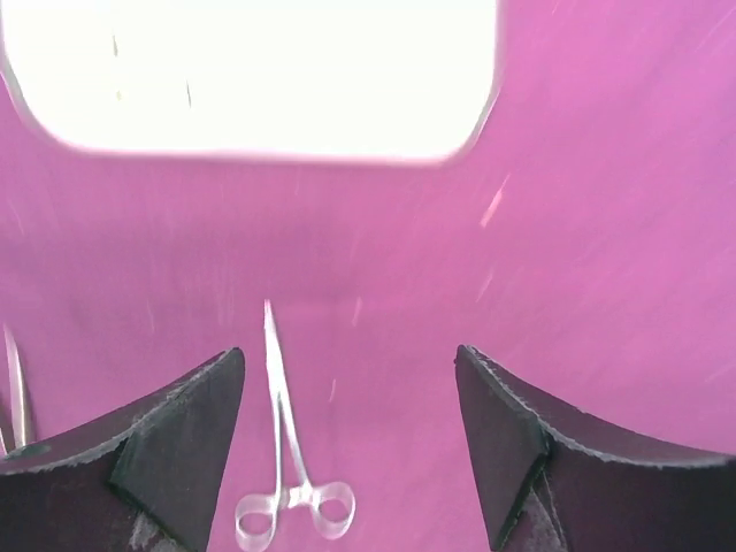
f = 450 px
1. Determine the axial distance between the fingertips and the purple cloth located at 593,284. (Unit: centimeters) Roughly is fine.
11
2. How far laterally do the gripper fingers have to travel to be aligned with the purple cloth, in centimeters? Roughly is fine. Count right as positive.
15
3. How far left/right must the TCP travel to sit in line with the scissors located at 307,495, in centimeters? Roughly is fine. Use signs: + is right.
-3
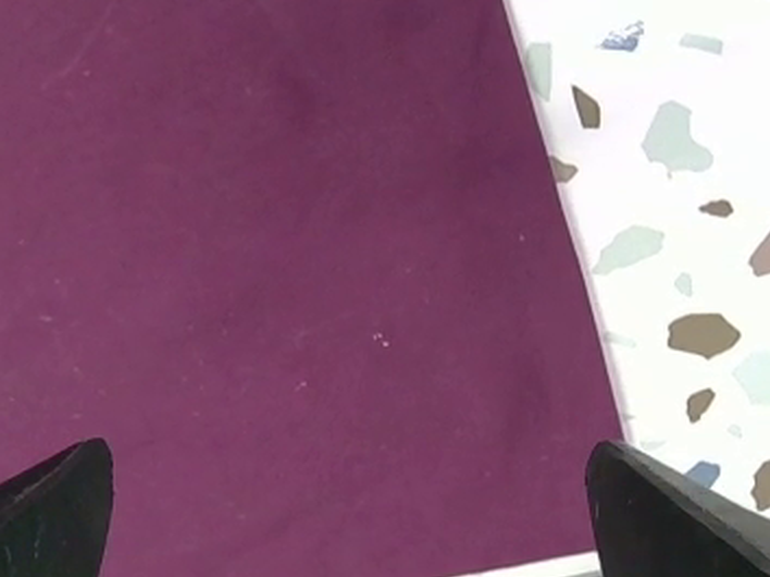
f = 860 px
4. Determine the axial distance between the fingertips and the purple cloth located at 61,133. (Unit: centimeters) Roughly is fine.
11
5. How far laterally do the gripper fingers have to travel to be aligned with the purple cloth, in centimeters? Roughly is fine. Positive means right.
-8
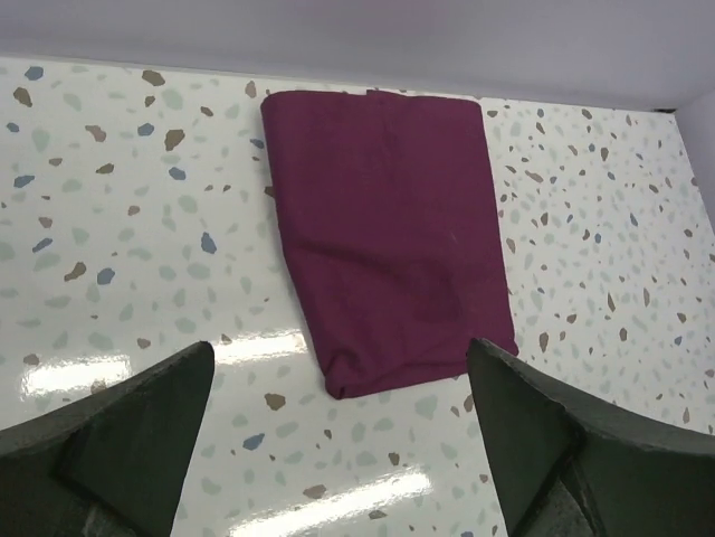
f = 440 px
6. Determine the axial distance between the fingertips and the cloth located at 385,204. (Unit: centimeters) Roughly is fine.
27
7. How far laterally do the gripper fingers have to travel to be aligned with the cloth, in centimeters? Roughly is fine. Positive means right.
3
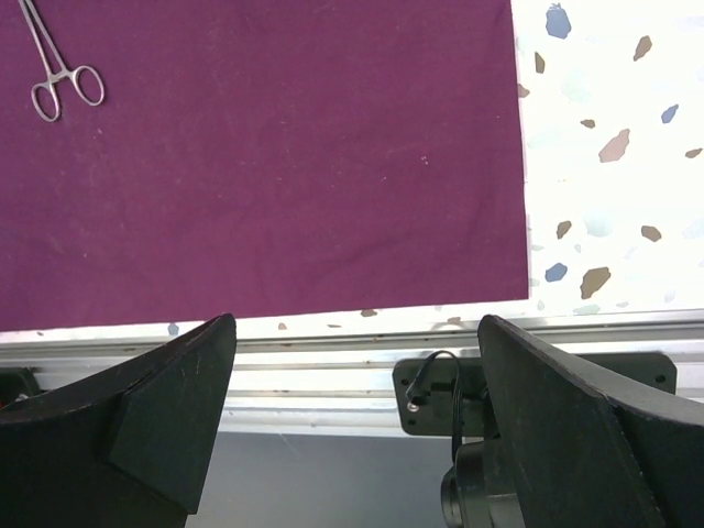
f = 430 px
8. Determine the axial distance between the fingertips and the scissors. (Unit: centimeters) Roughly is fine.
26
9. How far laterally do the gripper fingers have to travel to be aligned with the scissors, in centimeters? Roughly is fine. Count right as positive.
-24
